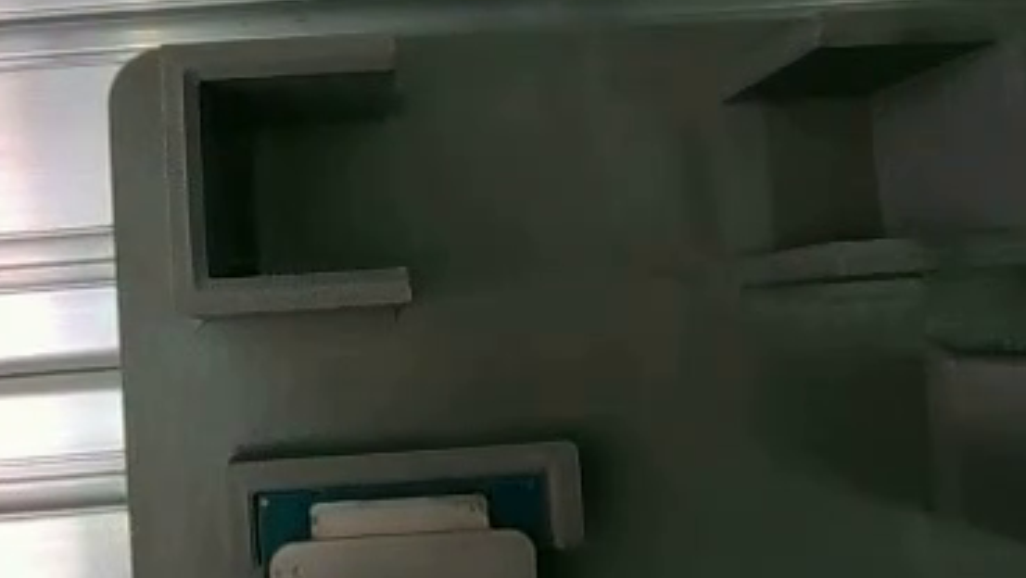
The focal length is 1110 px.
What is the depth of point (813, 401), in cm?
19.3
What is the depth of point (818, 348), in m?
0.193
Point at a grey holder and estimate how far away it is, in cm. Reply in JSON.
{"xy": [882, 131], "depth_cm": 19.1}
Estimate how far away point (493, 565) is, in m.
0.176
